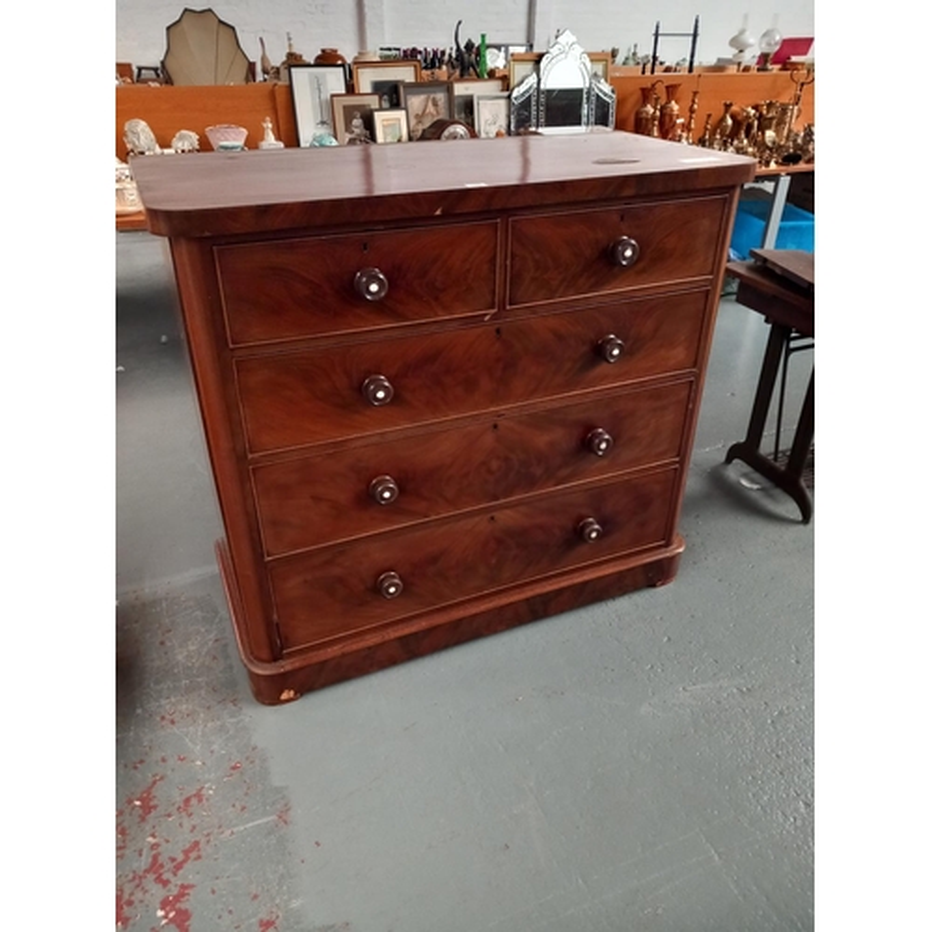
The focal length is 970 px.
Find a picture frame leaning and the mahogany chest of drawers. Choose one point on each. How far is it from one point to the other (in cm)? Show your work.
Picture frame leaning: at (314, 99), depth ~ 364.4 cm
Mahogany chest of drawers: at (440, 379), depth ~ 198.6 cm
Offset in the image plane ~ 130.5 cm
Depth offset = 364.4 - 198.6 = 165.8 cm
Distance = sqrt(offset in the image plane**2 + depth offset**2) = sqrt(130.5**2 + 165.8**2) = 211.0 cm
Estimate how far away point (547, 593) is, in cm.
234.3
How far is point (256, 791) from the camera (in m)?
2.027
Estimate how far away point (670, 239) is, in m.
2.033
